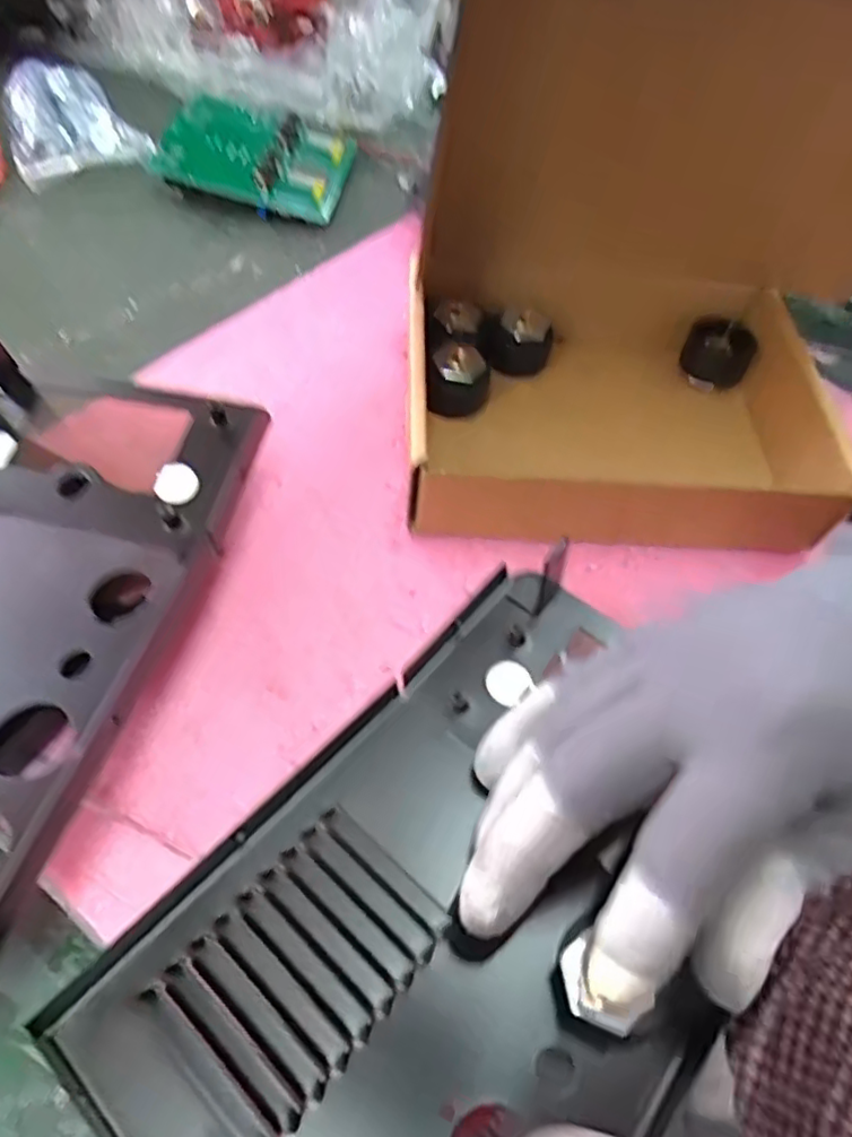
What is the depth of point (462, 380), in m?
0.298
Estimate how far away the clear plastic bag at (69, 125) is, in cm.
41.4
